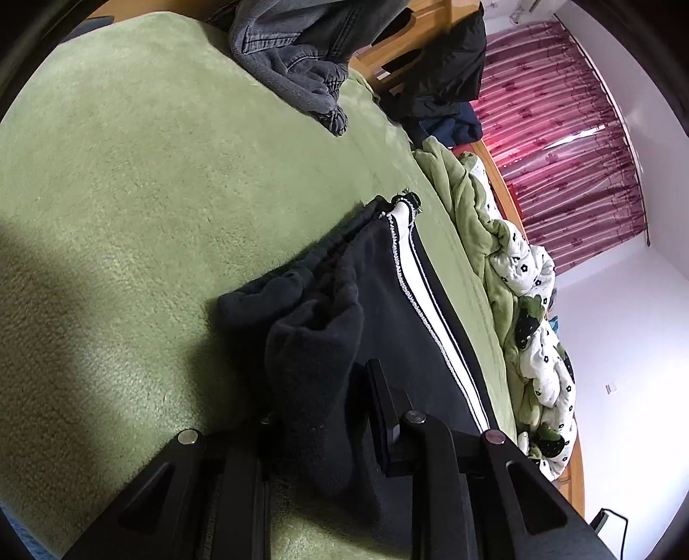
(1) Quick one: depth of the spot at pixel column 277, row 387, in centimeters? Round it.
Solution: About 8cm from the camera.
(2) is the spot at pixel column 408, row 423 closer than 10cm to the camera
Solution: Yes.
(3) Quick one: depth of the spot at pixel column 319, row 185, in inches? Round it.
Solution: Close to 7in.
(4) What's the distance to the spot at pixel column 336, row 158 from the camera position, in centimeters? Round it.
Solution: I'd estimate 21cm.
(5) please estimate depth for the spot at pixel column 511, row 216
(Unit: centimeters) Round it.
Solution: Estimated at 90cm.
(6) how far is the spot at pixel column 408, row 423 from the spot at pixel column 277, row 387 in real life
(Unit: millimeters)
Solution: It comes to 40mm.
